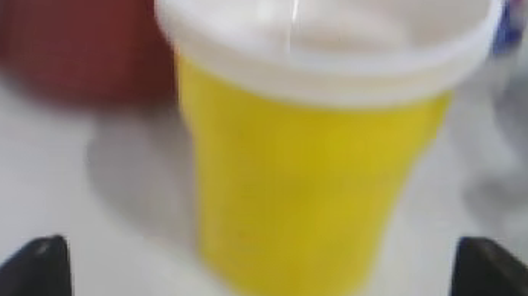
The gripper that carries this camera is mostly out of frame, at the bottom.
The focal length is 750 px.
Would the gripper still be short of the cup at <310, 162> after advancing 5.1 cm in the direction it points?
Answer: no
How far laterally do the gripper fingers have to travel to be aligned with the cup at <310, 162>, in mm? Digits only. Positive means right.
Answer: 11
